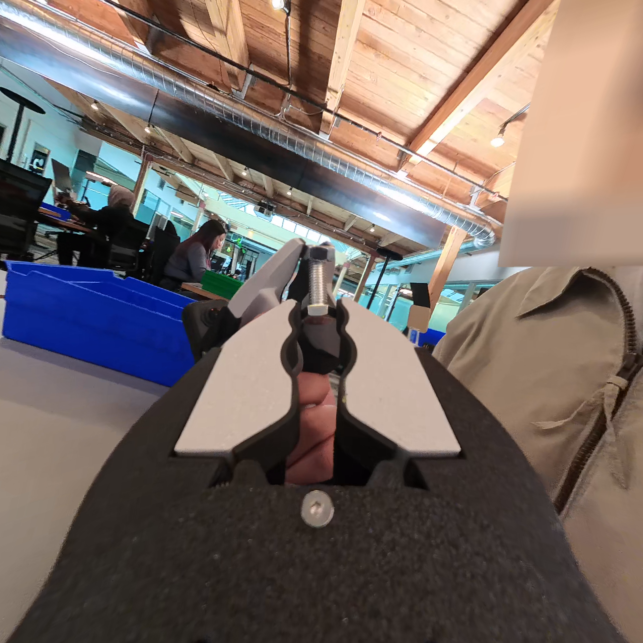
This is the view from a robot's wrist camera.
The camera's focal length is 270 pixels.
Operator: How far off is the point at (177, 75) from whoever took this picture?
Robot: roughly 3.35 m
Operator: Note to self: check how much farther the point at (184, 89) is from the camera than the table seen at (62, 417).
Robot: roughly 3.10 m
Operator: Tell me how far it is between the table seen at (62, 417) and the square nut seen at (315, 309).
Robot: roughly 0.31 m
